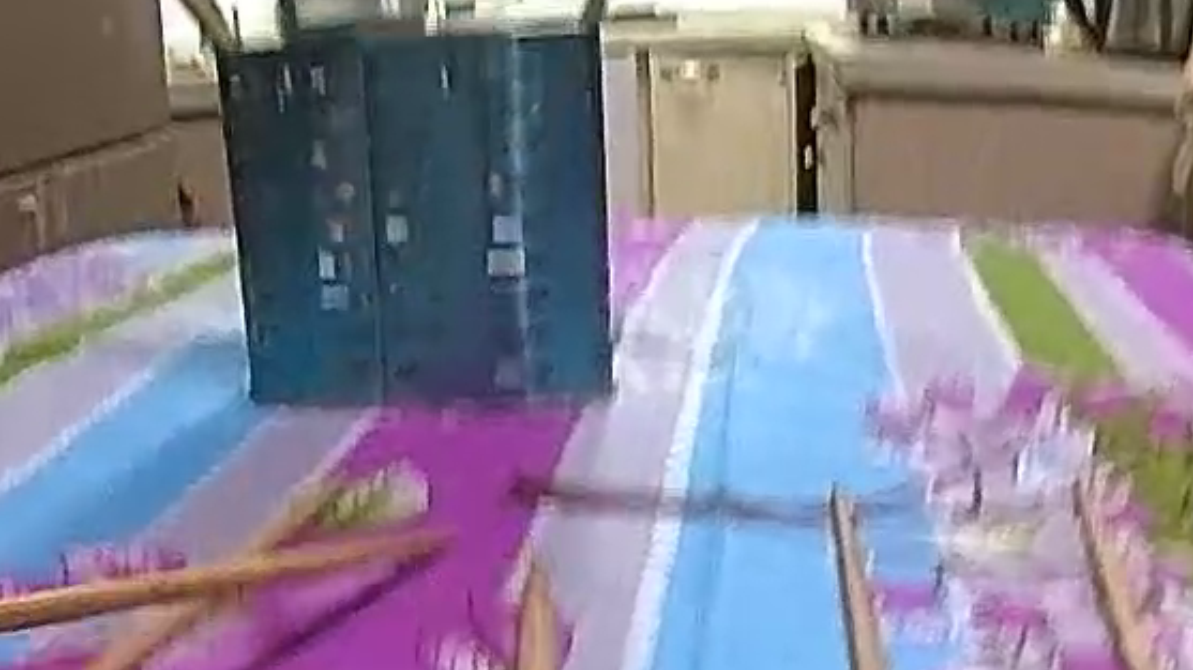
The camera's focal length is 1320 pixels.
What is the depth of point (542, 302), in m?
0.474
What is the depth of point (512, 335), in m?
0.475
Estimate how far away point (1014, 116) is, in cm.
155.7
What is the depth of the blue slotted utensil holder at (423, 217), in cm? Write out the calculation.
True size ≈ 14.3 cm
Edges: (231, 219), (608, 203)
Size in pixels = √((608 − 231)² + (219 − 203)²) = 377 px
Distance = focal length × true size ÷ size in pixels = 1320 × 14.3 ÷ 377 = 50.1 cm
